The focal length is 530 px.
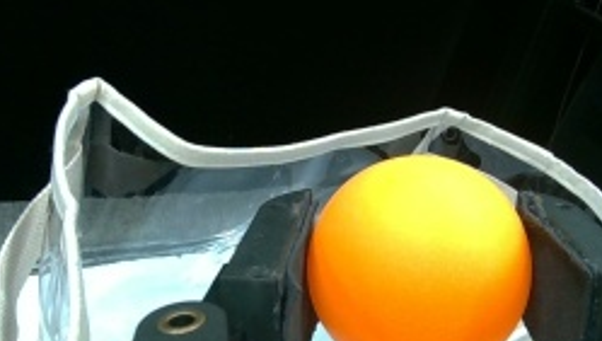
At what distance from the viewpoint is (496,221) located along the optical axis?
0.085m

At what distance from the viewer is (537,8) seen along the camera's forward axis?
117.9 centimetres

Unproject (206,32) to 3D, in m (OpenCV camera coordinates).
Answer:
(-0.196, -0.293, 1.181)

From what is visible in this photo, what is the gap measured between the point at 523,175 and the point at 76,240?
252 mm

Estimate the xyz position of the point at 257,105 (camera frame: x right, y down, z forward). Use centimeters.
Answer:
(-9.9, -15.5, 129.6)

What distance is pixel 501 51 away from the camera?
1.314 m

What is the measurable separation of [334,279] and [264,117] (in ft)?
4.065

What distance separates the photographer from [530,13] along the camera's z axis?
1.203 metres

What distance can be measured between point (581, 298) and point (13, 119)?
1.343 meters

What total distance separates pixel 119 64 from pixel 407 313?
120.4cm

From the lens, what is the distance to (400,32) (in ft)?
4.174

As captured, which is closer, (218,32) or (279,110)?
(218,32)

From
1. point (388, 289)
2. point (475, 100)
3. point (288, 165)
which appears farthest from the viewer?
point (475, 100)

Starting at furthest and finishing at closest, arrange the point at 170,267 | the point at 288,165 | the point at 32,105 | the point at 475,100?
the point at 475,100 > the point at 32,105 > the point at 170,267 > the point at 288,165

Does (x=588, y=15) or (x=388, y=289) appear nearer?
(x=388, y=289)

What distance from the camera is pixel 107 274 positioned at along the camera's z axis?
1.432ft

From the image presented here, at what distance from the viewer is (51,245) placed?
229 mm

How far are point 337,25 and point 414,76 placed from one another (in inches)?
10.16

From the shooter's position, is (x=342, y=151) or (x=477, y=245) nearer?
(x=477, y=245)

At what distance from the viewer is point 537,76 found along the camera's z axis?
49.69 inches

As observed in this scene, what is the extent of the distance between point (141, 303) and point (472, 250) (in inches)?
14.92

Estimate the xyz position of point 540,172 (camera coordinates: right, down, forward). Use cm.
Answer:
(14.7, 0.1, 30.6)

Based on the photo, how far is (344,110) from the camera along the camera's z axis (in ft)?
4.467
